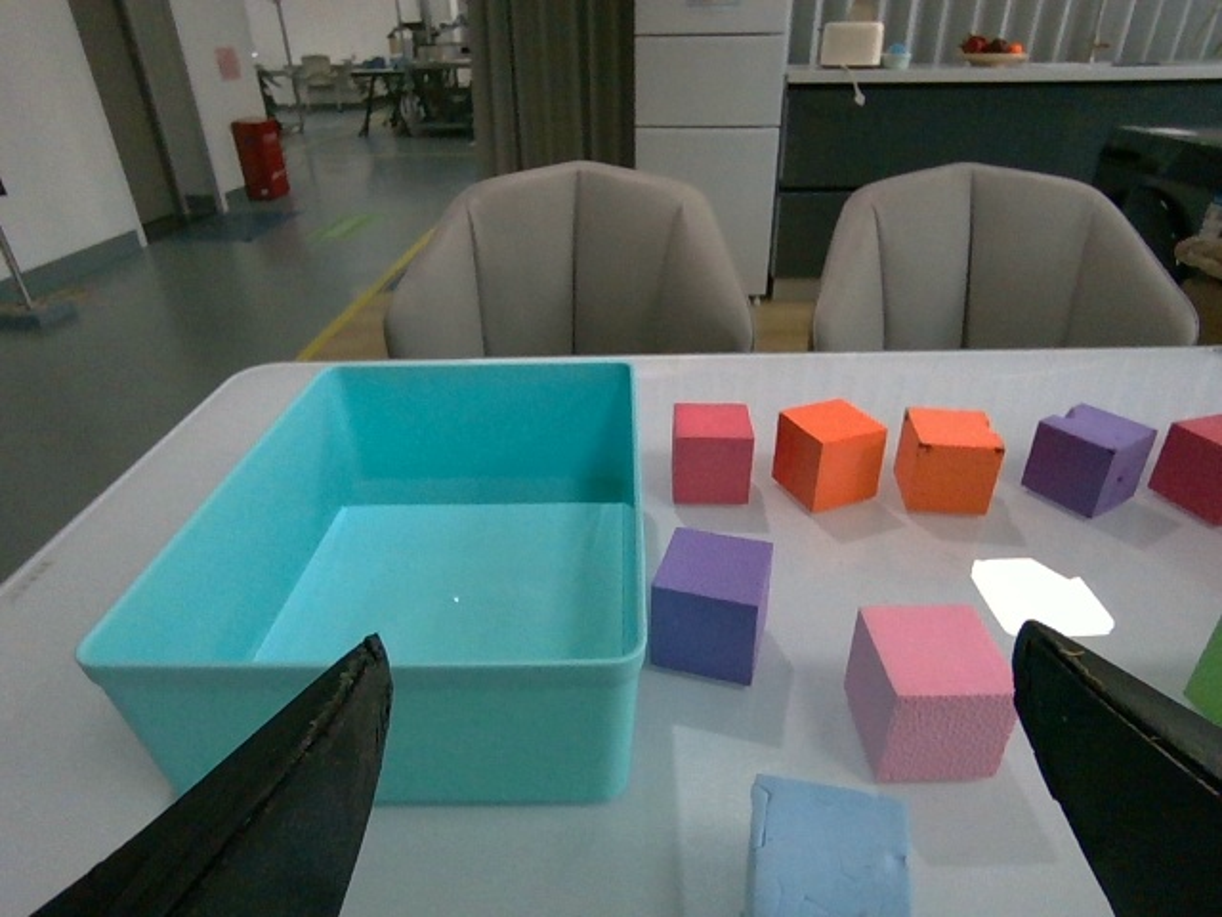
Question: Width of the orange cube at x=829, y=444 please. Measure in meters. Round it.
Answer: about 0.08 meters

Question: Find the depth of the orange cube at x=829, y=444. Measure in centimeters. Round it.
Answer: about 55 centimeters

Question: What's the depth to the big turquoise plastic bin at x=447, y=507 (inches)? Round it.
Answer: about 23 inches

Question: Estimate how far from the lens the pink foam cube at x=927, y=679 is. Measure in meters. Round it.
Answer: about 0.35 meters

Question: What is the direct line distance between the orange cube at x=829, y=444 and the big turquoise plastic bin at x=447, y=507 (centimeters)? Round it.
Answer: about 29 centimeters

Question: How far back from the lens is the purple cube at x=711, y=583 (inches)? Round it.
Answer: about 16 inches

